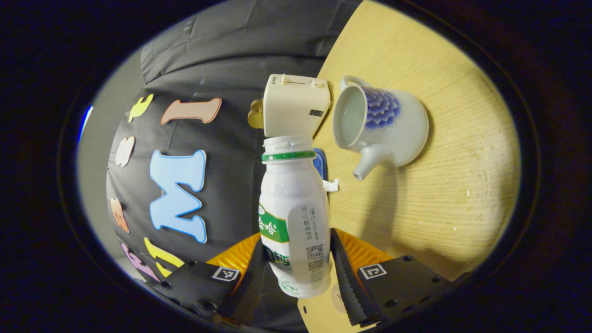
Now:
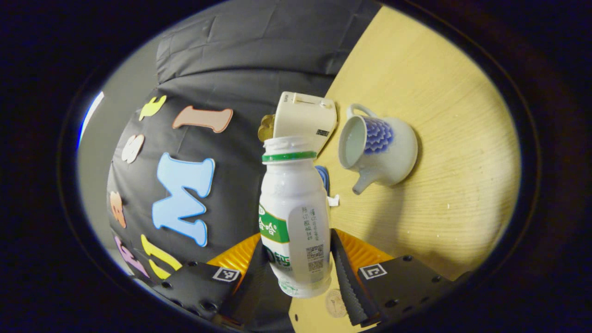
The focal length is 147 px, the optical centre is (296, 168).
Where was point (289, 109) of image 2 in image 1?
[278, 91]
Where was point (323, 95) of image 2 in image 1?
[314, 76]
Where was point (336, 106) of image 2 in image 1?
[329, 85]
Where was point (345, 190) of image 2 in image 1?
[345, 173]
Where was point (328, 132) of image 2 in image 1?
[322, 112]
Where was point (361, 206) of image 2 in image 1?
[363, 191]
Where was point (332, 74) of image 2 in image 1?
[323, 55]
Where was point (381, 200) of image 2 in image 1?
[386, 185]
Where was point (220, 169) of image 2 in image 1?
[212, 160]
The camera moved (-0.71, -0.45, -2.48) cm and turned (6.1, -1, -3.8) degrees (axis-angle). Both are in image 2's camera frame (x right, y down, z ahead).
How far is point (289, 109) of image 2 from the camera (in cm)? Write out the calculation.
In image 1: (278, 91)
Lens distortion: too large to triangulate
Estimated depth ≈ 31.2 cm
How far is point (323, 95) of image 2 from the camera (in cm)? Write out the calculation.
In image 1: (314, 76)
Lens distortion: too large to triangulate
Estimated depth ≈ 58.6 cm
